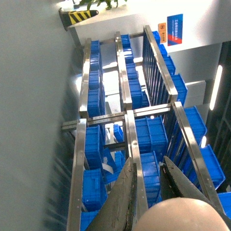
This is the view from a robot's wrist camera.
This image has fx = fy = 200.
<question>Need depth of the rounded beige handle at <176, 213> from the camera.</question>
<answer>0.073 metres</answer>
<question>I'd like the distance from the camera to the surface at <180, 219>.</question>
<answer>0.070 metres</answer>
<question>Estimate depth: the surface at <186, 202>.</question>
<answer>0.064 metres</answer>
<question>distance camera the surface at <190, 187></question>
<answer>0.071 metres</answer>
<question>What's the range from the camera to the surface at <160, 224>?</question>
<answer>0.061 metres</answer>
